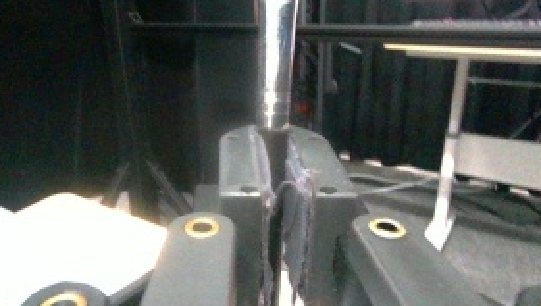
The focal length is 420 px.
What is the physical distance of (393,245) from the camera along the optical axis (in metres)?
0.071

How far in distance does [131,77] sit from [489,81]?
1.283 m

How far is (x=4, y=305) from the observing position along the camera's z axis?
35.3 cm

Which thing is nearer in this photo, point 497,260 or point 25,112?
point 25,112

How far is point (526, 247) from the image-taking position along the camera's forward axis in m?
1.609

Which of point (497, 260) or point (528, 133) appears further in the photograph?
point (528, 133)

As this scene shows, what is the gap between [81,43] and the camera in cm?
131.7

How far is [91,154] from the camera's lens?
4.725ft

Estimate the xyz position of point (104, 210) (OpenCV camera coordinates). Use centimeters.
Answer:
(-22.7, 7.9, 55.4)

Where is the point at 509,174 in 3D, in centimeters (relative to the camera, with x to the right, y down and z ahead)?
(80.0, 7.0, 149.7)

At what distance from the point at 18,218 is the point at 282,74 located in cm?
51.5

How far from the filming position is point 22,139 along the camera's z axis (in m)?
1.206

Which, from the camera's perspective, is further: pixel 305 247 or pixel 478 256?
pixel 478 256

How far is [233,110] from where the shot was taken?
148.4cm

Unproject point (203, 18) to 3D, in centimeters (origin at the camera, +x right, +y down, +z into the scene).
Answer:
(-22.6, -45.0, 137.1)

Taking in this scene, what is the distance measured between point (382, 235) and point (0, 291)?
16.37 inches

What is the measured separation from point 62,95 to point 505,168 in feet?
4.911

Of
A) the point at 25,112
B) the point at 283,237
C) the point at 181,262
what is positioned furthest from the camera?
the point at 25,112

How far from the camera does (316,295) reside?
0.083 m

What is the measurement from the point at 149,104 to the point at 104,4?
385mm

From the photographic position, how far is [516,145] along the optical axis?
4.777 feet

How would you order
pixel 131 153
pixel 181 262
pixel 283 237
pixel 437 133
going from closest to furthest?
pixel 181 262 < pixel 283 237 < pixel 131 153 < pixel 437 133

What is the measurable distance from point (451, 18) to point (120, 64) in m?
1.261
